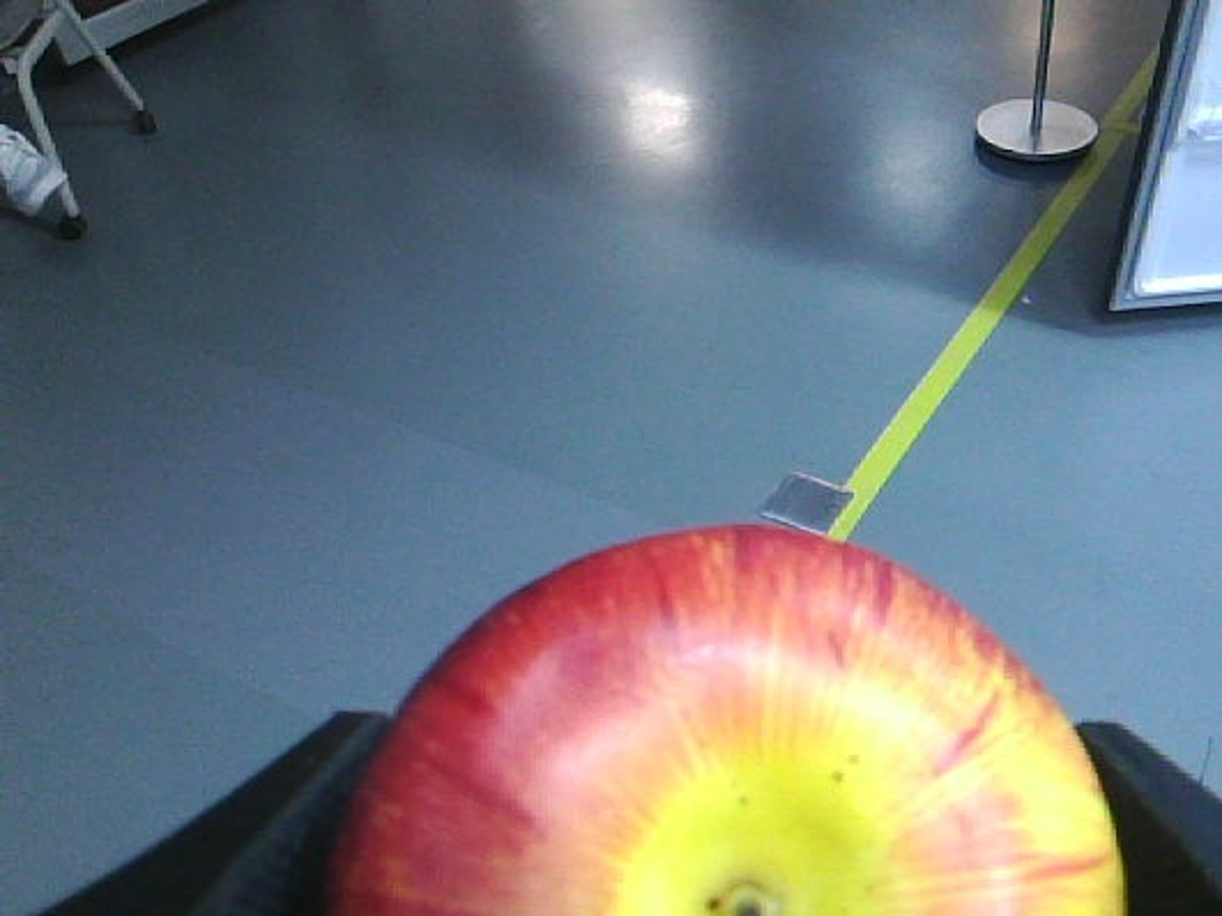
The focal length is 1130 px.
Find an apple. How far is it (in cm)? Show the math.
Position in the image: (728, 827)
Edges: (348, 814), (1108, 814)
Size in pixels = 1108 − 348 = 760 px
Actual size ≈ 6.7 cm
Distance = focal length × actual size / size in pixels = 1130 × 6.7 / 760 = 10.0 cm
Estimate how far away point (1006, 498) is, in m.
1.781
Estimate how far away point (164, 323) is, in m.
2.231
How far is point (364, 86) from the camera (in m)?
2.997
